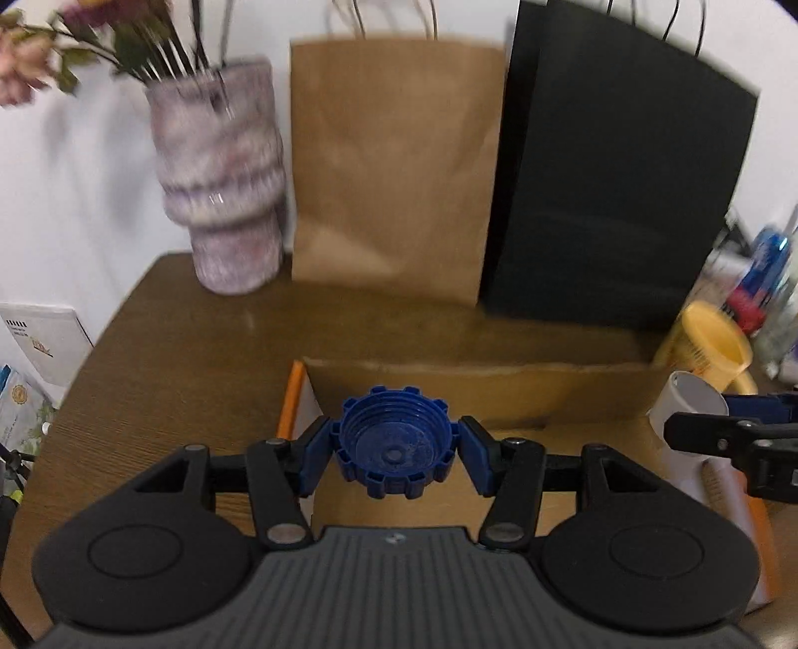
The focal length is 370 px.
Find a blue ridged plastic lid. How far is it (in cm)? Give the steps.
Pixel: (394, 440)
Endpoints: (333, 441), (456, 442)
Apparent size = √((456 − 333)² + (442 − 441)²) = 123 px
Physical size ≈ 4.6 cm
Distance from the camera = focal length × physical size ÷ apparent size = 370 × 4.6 ÷ 123 = 13.8 cm
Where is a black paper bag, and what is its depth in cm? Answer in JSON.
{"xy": [613, 199], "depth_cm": 28.7}
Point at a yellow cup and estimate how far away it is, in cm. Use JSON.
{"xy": [704, 343], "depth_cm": 26.7}
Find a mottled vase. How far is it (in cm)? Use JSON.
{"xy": [214, 127], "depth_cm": 24.9}
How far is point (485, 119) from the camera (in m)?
0.288
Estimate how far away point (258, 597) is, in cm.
4.1
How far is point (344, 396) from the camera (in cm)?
26.1
